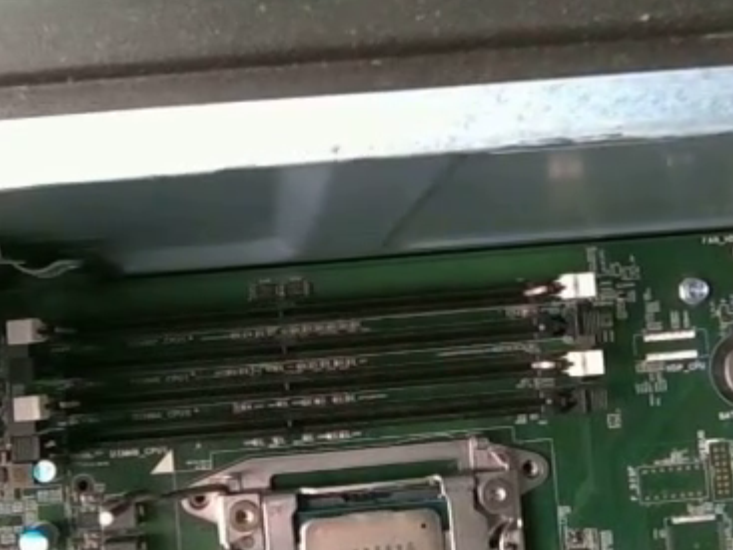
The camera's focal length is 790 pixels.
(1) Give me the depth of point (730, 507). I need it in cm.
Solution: Around 23.2 cm.
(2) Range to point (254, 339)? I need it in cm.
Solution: That's 22.1 cm.
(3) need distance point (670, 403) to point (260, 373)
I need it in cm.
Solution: The distance is about 11.7 cm.
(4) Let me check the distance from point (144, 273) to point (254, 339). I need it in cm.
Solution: I get 3.6 cm.
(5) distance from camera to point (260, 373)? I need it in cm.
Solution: Maybe 21.9 cm.
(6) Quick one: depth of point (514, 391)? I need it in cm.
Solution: It's about 22.5 cm away.
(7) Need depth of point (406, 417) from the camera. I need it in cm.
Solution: It's 22.2 cm away.
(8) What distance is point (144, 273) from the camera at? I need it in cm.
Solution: It's 21.4 cm away.
